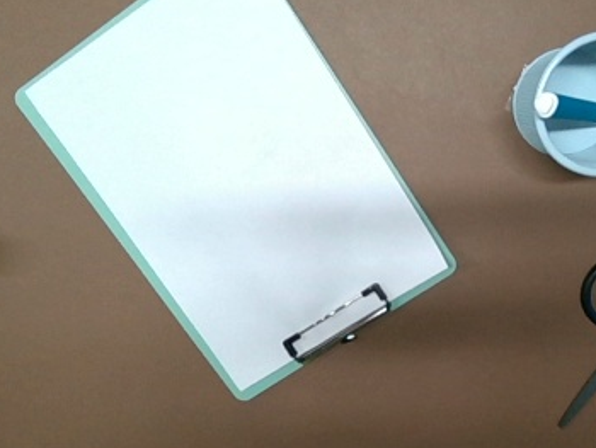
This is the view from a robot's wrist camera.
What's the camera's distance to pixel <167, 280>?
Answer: 56.6 cm
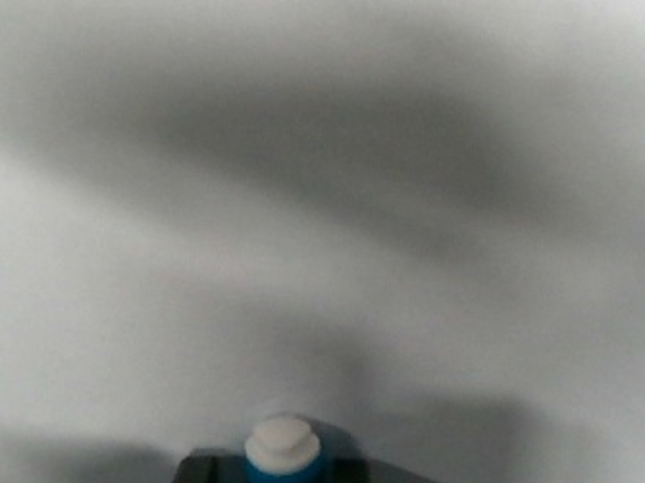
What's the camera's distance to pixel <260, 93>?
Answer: 14.0 cm
